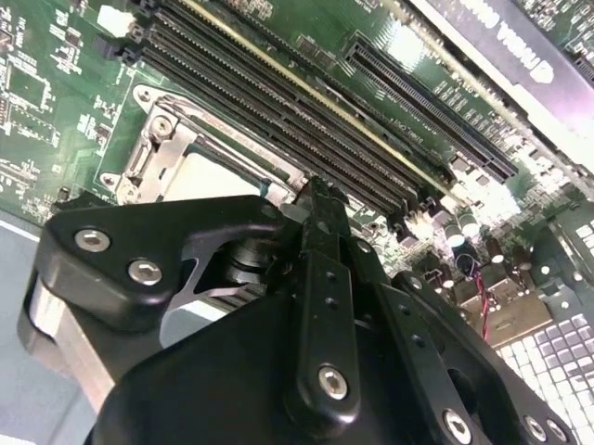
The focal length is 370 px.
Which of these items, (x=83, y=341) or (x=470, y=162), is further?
(x=470, y=162)

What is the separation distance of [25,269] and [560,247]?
0.919 feet

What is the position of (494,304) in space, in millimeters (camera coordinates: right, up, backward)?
(109, -46, -201)

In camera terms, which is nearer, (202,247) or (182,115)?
(202,247)

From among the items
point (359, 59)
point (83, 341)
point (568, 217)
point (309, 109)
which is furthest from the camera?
point (568, 217)

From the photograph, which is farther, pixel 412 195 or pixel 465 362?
pixel 412 195

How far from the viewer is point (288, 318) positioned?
3.20 inches

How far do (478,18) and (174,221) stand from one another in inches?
2.98

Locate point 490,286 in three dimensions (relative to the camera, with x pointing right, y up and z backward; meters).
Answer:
(0.104, -0.035, -0.195)

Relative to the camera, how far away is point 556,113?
3.05 inches

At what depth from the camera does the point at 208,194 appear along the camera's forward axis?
0.180 metres

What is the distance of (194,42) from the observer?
0.138 metres

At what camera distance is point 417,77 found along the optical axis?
14.3cm

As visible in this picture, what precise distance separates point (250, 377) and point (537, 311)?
0.576 feet

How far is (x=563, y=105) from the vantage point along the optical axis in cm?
7.6

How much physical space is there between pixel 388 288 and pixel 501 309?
139 mm

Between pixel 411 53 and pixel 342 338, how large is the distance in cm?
11.3

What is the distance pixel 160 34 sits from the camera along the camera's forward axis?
137mm

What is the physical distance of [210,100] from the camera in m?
0.153

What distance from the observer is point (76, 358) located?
6.8 centimetres

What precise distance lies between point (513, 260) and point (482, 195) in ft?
0.146

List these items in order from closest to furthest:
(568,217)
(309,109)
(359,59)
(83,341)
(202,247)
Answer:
(83,341), (202,247), (359,59), (309,109), (568,217)

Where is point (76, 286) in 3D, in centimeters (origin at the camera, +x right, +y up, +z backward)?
(-4.0, -1.2, -6.6)
